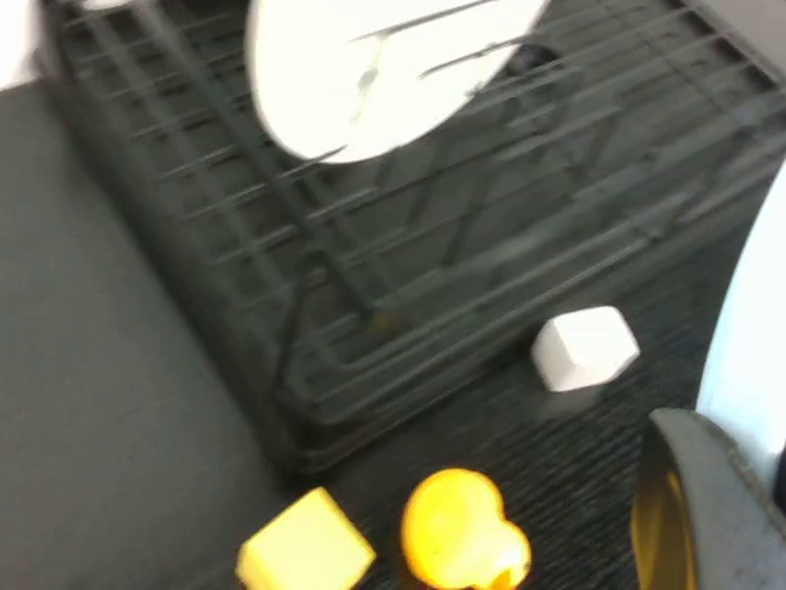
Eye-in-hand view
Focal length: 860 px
[request] What's the minimum gripper opening that fits around the white block seen at column 584, row 345 (millimeters)? No need to be exact. Return JSON.
[reply] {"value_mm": 51}
[request] Of the white block seen at column 584, row 345 and the yellow block seen at column 305, row 549, which has the smaller depth? Return JSON.
[reply] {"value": "yellow block"}
[request] How far does the rack seen at column 424, row 259 sit from the white block seen at column 584, row 345 (millimeters)? No need to be exact. Return JSON.
[reply] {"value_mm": 99}
[request] What's the depth to the rack (millimeters)? No need to be exact. Return JSON.
[reply] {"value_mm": 476}
